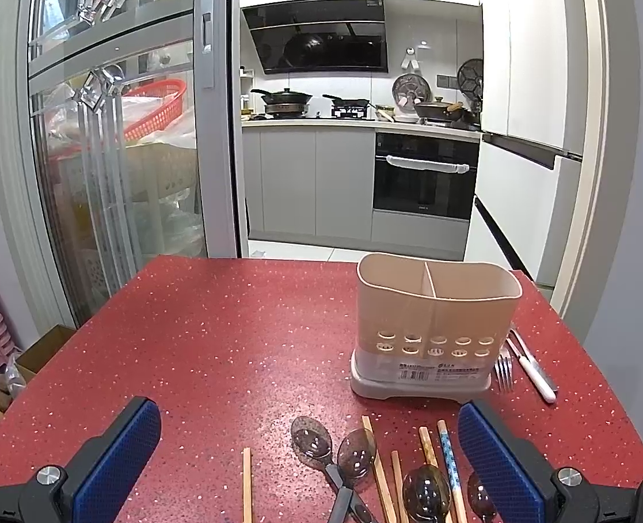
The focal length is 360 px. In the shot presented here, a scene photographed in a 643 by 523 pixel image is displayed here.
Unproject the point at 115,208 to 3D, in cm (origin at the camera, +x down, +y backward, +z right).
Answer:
(-13.9, -75.3, -49.5)

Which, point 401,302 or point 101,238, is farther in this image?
point 101,238

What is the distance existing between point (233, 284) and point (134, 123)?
473mm

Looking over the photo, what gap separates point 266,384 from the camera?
36.8 cm

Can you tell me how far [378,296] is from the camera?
0.981ft

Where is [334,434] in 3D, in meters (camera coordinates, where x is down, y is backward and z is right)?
(0.162, -0.306, 0.014)

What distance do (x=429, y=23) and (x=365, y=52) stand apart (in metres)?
0.494

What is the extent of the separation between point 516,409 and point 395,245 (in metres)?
1.807

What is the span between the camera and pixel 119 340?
1.408 feet

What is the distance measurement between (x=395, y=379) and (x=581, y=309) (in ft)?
1.343

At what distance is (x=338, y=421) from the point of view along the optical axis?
12.58 inches

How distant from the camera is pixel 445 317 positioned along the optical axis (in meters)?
0.294

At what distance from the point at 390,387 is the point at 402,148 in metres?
1.751

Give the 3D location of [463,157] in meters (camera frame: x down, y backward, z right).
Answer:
(-0.587, -1.804, 0.781)

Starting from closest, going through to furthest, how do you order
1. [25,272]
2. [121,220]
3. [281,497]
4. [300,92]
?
[281,497], [121,220], [25,272], [300,92]

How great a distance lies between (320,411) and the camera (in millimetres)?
332

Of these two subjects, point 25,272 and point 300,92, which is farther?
point 300,92

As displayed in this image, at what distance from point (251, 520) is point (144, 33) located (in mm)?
810

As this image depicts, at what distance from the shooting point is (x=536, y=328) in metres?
0.461

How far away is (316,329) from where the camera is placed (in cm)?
46.6

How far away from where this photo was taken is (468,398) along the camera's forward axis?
332 mm

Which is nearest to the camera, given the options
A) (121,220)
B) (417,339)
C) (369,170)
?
(417,339)

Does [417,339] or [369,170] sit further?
[369,170]
